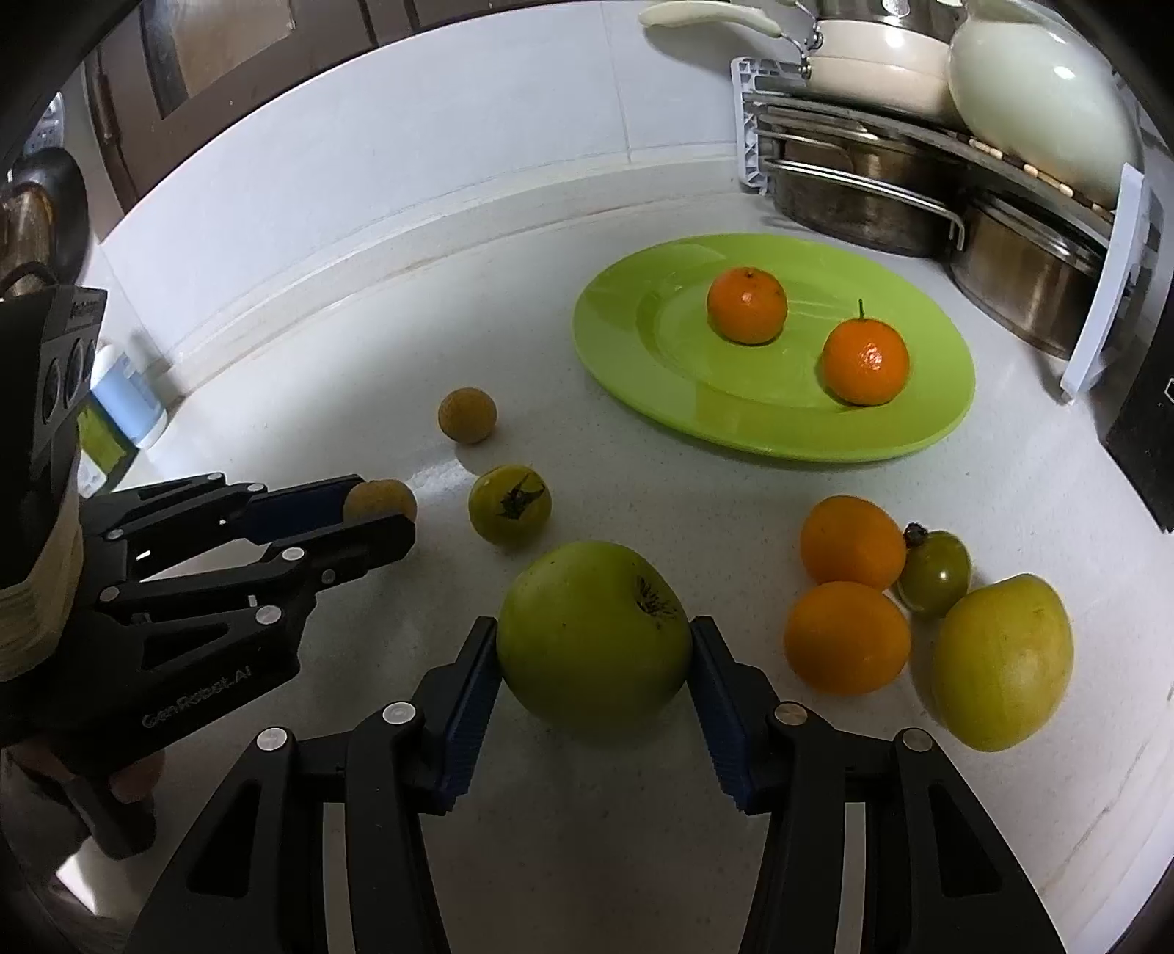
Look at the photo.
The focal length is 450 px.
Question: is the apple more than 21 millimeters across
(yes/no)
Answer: Yes.

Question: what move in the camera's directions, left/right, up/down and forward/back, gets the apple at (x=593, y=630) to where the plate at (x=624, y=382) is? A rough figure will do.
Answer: Right 13 millimeters; up 78 millimeters; forward 96 millimeters.

